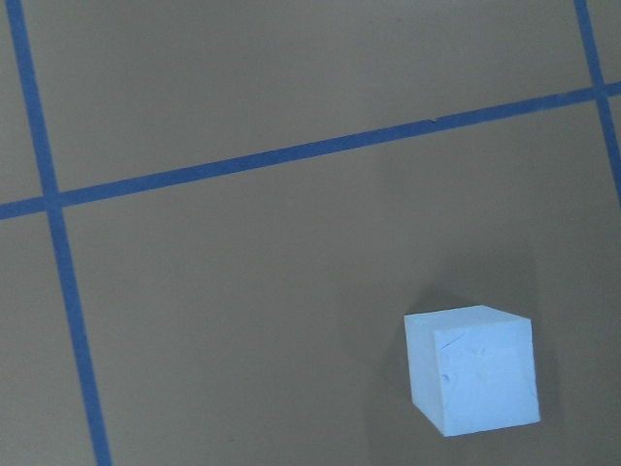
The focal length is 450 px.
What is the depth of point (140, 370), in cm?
30.5
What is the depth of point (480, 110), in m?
0.331
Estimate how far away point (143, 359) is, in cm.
30.5
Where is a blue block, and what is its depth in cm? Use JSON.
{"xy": [471, 361], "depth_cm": 26.2}
